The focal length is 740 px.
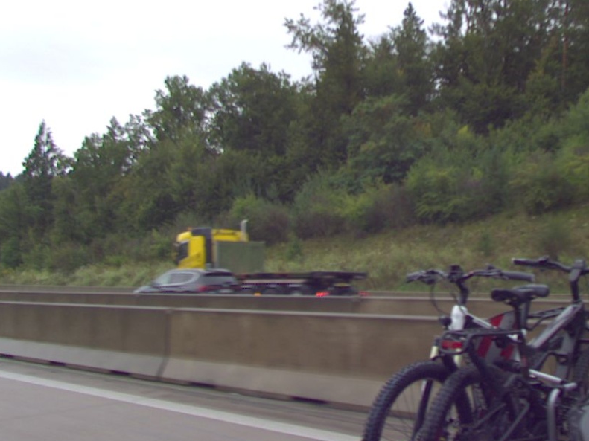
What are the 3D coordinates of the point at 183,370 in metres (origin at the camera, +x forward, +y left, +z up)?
(10.22, 1.52, -2.00)

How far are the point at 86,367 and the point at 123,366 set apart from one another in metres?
1.02

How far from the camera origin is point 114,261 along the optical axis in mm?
61000

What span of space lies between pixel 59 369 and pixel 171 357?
312 cm

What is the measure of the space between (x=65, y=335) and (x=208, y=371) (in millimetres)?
4024

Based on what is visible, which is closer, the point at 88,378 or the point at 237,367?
the point at 237,367

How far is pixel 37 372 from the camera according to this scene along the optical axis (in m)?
12.6

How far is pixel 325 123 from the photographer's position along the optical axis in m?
77.2

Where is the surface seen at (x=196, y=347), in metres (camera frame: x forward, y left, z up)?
(10.10, 1.32, -1.68)

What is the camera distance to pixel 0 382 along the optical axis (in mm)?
11348

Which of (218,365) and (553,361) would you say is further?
(218,365)

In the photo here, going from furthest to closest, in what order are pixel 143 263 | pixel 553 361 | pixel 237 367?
pixel 143 263
pixel 237 367
pixel 553 361

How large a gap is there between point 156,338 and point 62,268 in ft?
194

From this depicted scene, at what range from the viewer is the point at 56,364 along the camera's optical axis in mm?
12724

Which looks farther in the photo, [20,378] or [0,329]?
[0,329]

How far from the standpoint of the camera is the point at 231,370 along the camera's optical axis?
378 inches

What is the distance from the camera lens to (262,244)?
28719mm

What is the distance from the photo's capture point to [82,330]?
12.4 meters

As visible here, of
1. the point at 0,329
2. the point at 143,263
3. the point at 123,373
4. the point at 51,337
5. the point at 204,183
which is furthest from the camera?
the point at 204,183

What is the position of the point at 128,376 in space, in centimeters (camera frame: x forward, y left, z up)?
(1103, 244, -223)

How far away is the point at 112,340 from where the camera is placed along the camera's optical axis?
1172 centimetres

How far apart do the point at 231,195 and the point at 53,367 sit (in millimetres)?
65183

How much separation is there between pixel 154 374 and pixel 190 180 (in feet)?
233
